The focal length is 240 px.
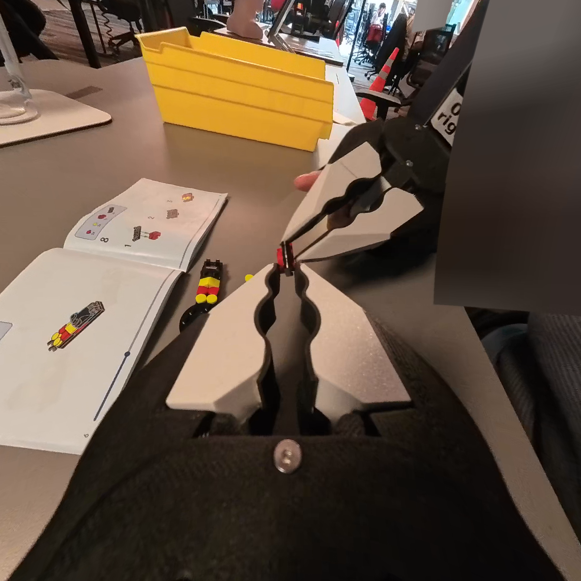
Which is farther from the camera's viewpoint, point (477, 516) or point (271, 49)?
point (271, 49)

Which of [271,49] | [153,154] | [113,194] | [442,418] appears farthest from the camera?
[271,49]

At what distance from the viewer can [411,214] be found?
0.555 feet

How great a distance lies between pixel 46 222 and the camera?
223mm

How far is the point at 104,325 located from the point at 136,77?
66.8 cm

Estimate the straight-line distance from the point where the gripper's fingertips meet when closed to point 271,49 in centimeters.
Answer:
55.9

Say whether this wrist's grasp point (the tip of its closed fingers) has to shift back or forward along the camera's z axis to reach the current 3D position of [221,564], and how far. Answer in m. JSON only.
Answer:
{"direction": "back", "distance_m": 0.114}

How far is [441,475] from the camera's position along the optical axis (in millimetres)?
48

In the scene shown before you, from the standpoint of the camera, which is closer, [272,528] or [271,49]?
[272,528]

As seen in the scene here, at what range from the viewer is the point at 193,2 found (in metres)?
1.774

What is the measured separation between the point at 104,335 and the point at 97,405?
0.142ft

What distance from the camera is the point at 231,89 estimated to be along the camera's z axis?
36.9 centimetres

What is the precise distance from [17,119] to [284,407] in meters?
0.493

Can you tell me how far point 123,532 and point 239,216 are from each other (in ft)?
0.898

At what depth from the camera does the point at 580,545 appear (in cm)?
13.7

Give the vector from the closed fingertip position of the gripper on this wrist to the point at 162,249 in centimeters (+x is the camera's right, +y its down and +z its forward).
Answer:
(-11.3, -2.1, 6.3)

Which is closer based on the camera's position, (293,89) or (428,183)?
(428,183)

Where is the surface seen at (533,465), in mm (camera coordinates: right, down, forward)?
(160, 115, 160)

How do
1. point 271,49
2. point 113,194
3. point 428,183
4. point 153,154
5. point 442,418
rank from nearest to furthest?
point 442,418 < point 428,183 < point 113,194 < point 153,154 < point 271,49

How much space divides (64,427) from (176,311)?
8.7cm

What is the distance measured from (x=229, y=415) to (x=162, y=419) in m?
0.016

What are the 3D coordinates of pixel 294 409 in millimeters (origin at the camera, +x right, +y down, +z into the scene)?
(3, 77, 157)

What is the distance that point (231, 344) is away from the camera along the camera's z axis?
8.1 cm

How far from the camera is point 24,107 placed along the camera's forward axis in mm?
343

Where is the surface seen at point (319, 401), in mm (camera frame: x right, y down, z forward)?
(9, 33, 73)

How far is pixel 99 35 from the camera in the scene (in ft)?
9.867

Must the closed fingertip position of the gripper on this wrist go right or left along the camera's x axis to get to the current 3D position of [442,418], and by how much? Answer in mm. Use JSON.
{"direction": "right", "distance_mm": 38}
